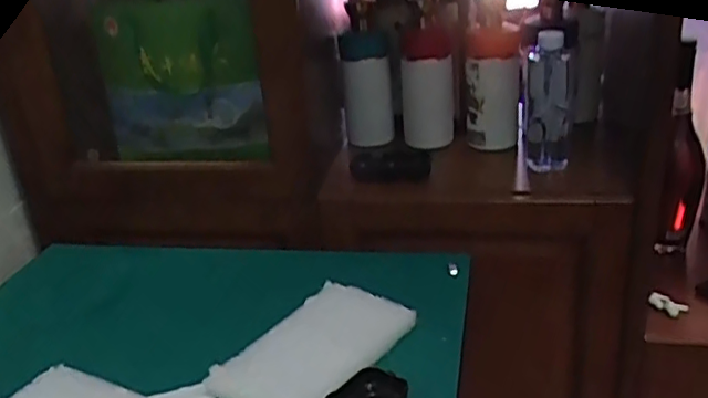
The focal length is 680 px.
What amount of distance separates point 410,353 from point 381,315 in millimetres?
64

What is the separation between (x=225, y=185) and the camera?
0.97 meters

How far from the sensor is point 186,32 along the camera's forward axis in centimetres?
100.1

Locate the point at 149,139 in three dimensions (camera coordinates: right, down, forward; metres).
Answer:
(-0.328, -0.095, 1.099)

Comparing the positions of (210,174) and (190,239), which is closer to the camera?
(210,174)

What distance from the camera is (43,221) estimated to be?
1.08 metres

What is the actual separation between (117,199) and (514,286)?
610 millimetres

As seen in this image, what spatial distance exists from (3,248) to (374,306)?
61.6cm

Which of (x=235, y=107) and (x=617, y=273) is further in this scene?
(x=235, y=107)

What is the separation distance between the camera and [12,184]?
104.3 cm

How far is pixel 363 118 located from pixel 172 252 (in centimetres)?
40.6

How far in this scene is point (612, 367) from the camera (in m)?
1.05

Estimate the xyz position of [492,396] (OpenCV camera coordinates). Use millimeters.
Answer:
(225, 319, 1105)

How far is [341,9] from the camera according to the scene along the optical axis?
1.14 m

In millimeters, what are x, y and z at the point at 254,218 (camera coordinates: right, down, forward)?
(-144, 28, 996)

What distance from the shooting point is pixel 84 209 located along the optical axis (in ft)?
3.48

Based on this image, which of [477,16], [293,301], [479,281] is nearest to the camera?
[293,301]

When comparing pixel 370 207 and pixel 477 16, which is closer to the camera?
pixel 370 207

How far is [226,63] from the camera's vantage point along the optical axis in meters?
1.03

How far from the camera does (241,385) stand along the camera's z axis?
646 mm

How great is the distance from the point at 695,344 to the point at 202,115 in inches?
30.92

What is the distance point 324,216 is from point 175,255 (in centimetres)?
21.8

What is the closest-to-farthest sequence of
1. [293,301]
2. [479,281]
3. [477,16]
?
[293,301], [479,281], [477,16]
